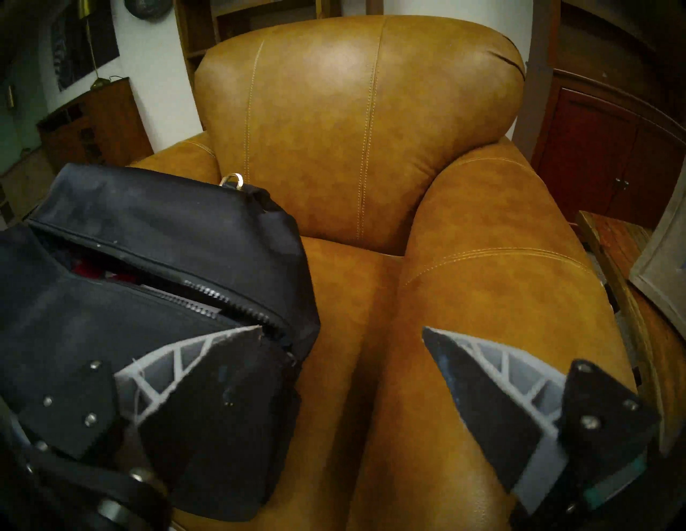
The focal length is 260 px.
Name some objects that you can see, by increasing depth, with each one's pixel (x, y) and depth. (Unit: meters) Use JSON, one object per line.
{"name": "brown leather armchair", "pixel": [392, 160], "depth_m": 0.499}
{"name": "wooden shelf", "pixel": [234, 23], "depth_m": 1.192}

